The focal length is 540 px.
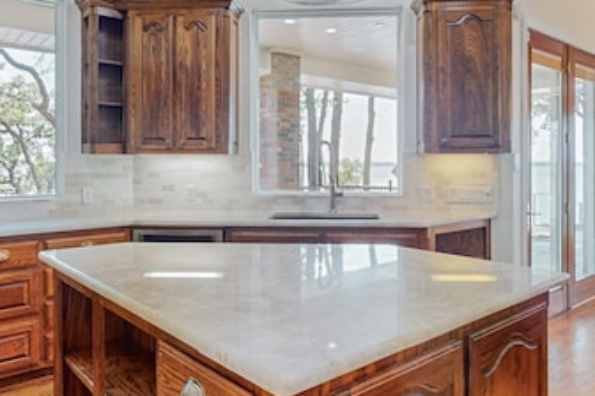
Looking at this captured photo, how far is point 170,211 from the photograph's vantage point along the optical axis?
408 centimetres

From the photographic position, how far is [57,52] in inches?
146

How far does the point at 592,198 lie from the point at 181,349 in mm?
5006

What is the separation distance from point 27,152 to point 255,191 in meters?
1.64

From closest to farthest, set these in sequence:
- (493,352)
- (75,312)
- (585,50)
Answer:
1. (493,352)
2. (75,312)
3. (585,50)

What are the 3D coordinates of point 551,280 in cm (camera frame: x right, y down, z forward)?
(76, 24, 171)

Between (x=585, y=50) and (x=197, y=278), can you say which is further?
(x=585, y=50)

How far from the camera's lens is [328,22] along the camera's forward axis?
4.06 meters

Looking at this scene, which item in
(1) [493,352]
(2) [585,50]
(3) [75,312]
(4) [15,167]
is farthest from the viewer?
(2) [585,50]

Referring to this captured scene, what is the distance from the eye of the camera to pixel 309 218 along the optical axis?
12.5 ft

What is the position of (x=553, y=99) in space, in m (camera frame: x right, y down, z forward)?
(2.13, -0.83, 4.66)

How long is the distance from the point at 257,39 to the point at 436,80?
1.35 metres

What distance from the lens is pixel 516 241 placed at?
13.1 feet

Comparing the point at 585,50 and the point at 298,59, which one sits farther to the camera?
the point at 585,50

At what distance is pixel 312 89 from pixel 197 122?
0.93 meters

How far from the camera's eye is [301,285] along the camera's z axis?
5.19 ft

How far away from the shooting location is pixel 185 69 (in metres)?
3.72

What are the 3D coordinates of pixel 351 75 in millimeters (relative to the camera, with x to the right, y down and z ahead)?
(400, -935, 4085)

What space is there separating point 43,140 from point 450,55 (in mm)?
2877

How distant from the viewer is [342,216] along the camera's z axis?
152 inches

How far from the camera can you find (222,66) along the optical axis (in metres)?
3.73

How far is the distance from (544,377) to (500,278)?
314mm
